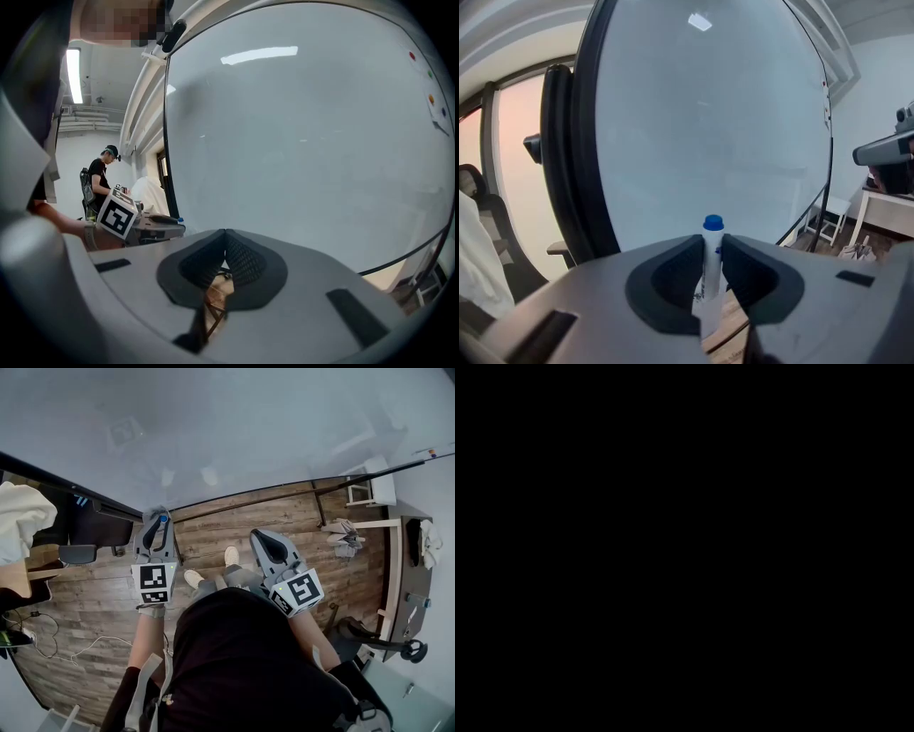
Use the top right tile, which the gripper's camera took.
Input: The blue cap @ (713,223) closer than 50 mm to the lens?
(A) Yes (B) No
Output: B
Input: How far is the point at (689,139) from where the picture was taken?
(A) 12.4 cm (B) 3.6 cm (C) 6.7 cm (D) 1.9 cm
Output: A
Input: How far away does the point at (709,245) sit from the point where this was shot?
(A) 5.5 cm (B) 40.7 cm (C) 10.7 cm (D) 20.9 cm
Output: C
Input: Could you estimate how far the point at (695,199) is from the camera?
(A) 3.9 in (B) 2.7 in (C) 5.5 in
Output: C
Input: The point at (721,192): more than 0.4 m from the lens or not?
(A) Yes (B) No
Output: B
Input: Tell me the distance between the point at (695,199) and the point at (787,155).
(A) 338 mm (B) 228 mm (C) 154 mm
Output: B
